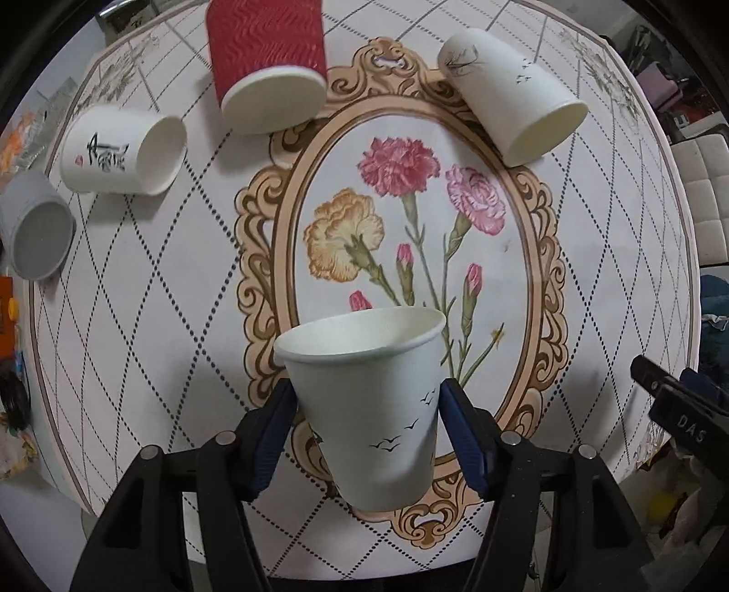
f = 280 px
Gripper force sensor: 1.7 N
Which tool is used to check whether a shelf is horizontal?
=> A spirit level
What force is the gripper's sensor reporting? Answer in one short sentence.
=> The gripper's force sensor reads 1.7 N.
Would you say the white bird cup at <510, 91> is behind the flowered tablecloth at <160, 319>, depth-wise, from the camera's view? Return a boolean.
=> False
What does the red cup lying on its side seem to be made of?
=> Paper, with a ridged outer layer
Is distance camera to pixel <562, 299> smaller than 27 centimeters? Return a boolean.
=> True
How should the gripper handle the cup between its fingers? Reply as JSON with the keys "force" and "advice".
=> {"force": "light", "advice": "Squeeze gently so the thin wall does not crumple, and keep the cup steady while moving it."}
depth from camera for pixel <340, 117>
=> 14.9 centimeters.
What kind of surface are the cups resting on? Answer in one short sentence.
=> They are on a table with a white covering that has a diamond line pattern and a framed flower picture.
Which is closer to the camera if you compare pixel <146, 341> and pixel <448, 387>?
=> Pixel <448, 387>.
